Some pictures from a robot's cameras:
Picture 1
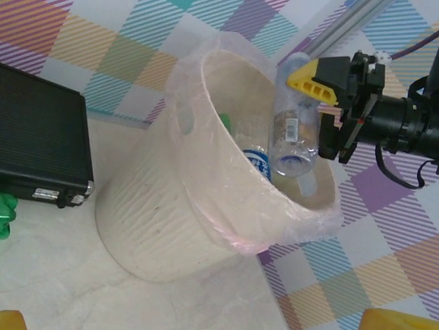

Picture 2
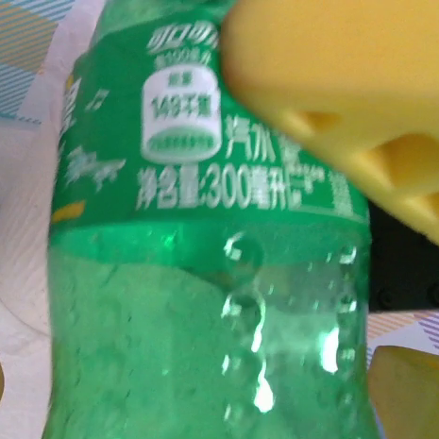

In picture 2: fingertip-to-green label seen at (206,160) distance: 60 millimetres
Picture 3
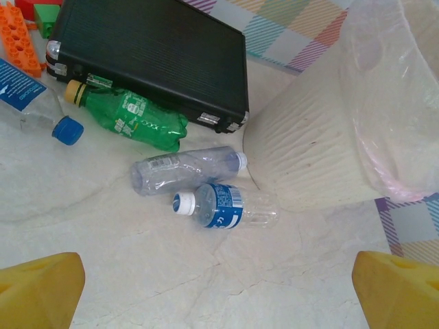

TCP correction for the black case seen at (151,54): 92 millimetres left and 46 millimetres up
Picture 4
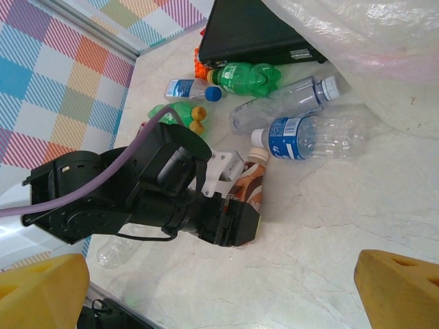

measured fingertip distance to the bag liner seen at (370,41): 156 millimetres
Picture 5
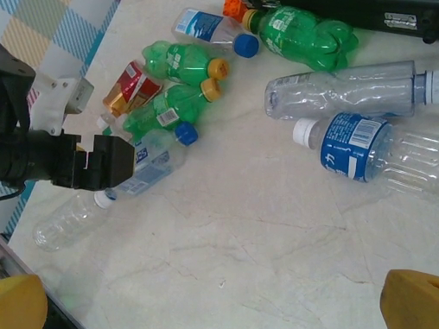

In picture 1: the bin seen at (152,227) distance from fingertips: 357 millimetres
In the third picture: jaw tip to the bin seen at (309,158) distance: 312 millimetres
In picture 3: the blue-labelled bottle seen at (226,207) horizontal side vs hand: right
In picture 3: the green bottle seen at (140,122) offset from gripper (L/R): 98 millimetres left
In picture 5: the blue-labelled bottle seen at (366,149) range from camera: 306 millimetres
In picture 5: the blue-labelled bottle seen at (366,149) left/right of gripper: right
